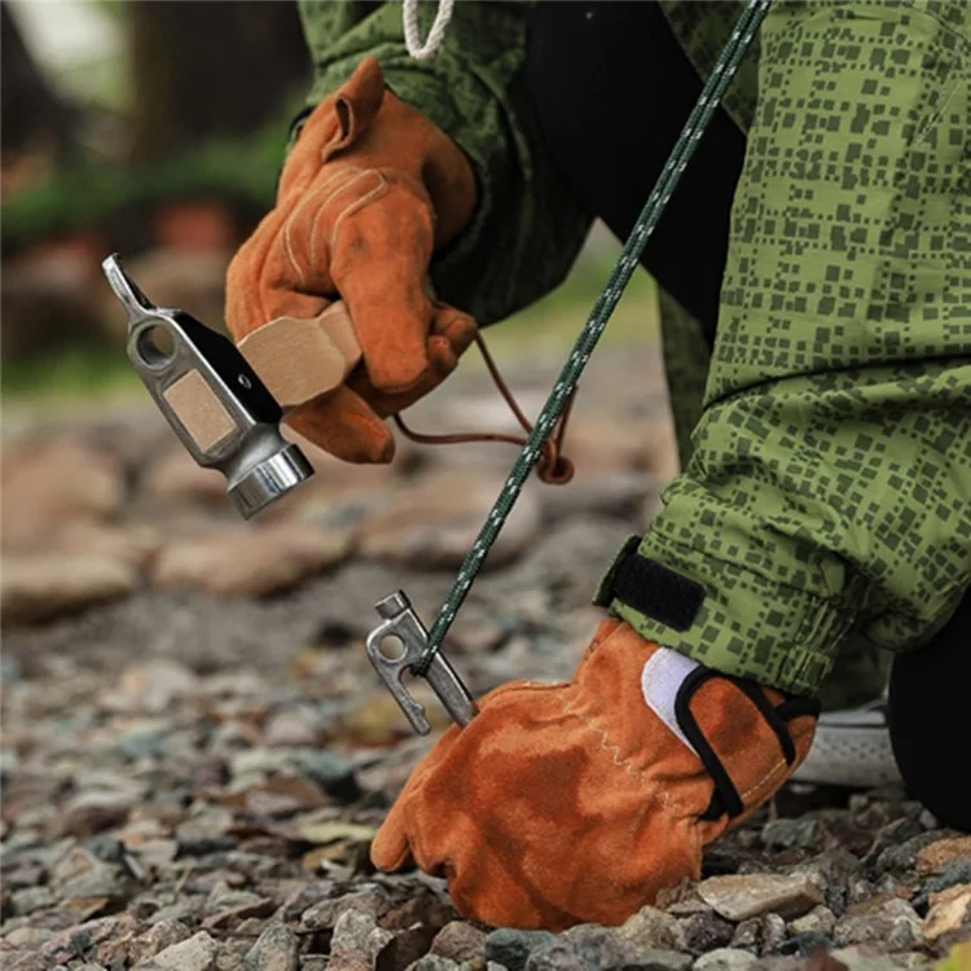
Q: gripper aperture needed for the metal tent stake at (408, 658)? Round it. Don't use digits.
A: three centimetres
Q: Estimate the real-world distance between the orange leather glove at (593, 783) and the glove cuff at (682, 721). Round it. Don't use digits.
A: five centimetres
